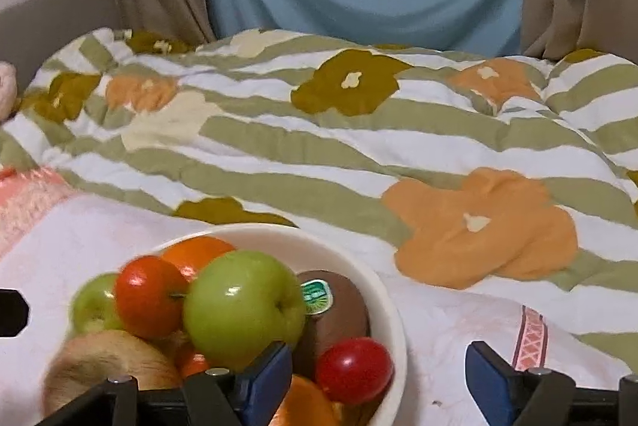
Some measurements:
(1) Pick the item nearer the photo's left edge: the red tomato seen at (353, 372) or the green apple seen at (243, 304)?
Solution: The green apple.
(2) If the arm reached for the image centre instead of the orange seen at (190, 256), which way would it need to shift to reach the orange seen at (190, 256), right or left?
Solution: Left.
(3) After a left-right flip of the picture, where would the red tomato seen at (353, 372) sit relative to the orange seen at (190, 256): left or right?
Solution: Left.
(4) If the photo is trimmed a little at a time from the top, which of the green apple or the red tomato seen at (353, 372) gets cut off first?
Solution: The green apple.
(5) With pixel rows counted downward from the top edge, which has the larger row number, the orange seen at (190, 256) or the red tomato seen at (353, 372)?
Solution: The red tomato.
